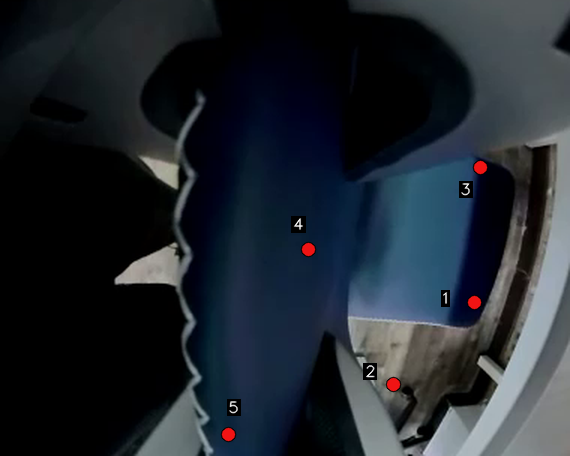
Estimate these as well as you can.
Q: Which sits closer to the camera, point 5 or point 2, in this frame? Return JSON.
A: {"value": "point 5"}
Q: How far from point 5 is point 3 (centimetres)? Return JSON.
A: {"value_cm": 56.6}
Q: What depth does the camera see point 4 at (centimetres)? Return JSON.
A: {"value_cm": 7.3}
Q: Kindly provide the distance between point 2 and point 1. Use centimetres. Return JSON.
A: {"value_cm": 73.2}
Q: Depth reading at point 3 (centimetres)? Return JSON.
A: {"value_cm": 37.9}
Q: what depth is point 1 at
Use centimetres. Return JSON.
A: {"value_cm": 37.8}
